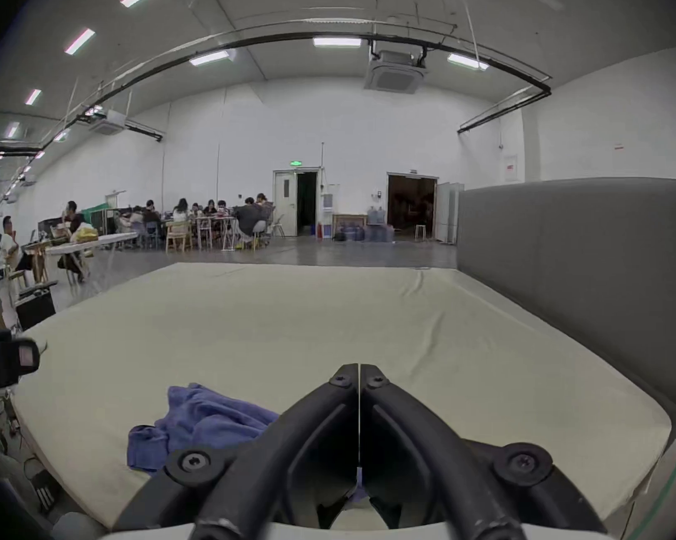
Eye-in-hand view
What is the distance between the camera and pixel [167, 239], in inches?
179.8

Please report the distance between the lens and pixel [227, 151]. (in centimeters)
646.3

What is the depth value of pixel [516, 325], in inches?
24.5

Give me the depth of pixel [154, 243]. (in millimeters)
4980

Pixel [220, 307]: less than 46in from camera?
yes

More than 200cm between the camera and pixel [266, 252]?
yes

